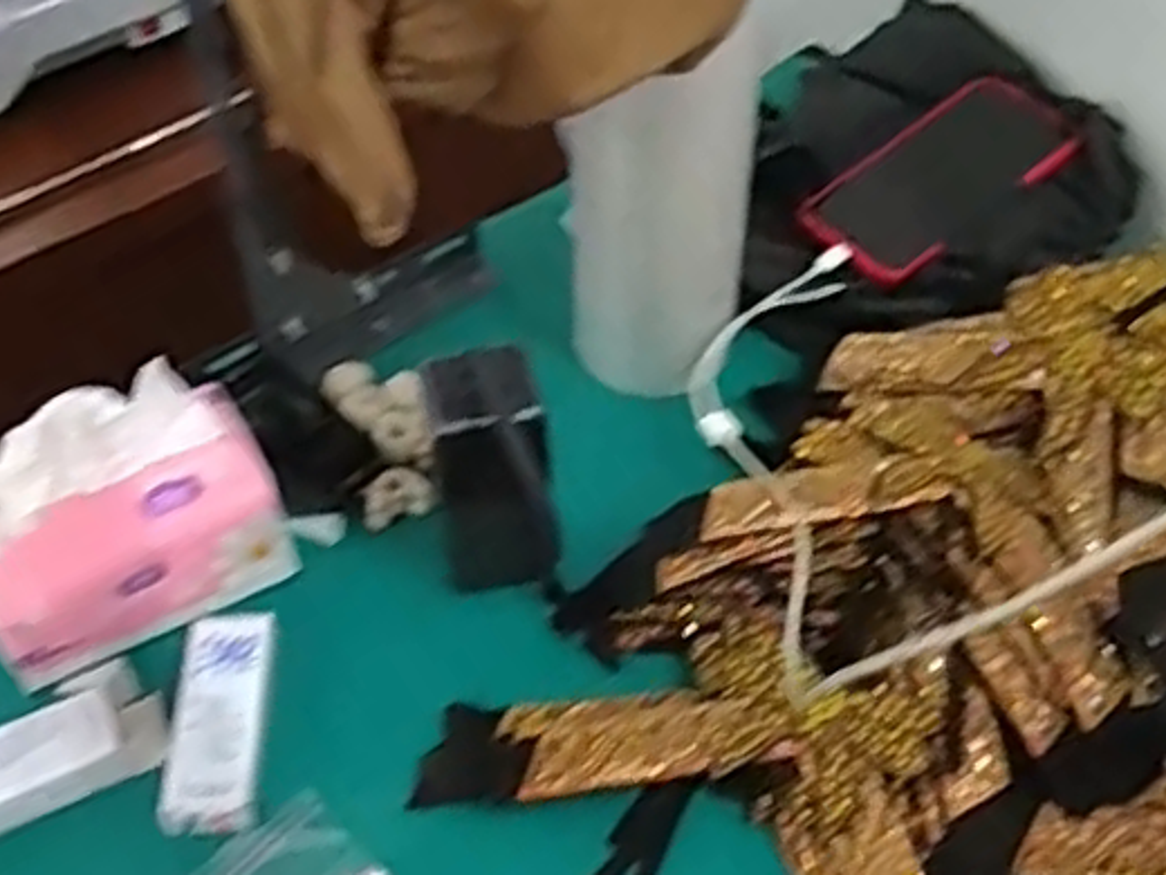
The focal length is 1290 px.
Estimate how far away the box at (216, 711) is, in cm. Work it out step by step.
Endpoints: (230, 615), (203, 835)
Physical span ≈ 10.5 cm
Apparent span = √((230 − 203)² + (835 − 615)²) = 222 px
Distance from the camera = focal length × physical span / apparent span = 1290 × 10.5 / 222 = 61.0 cm
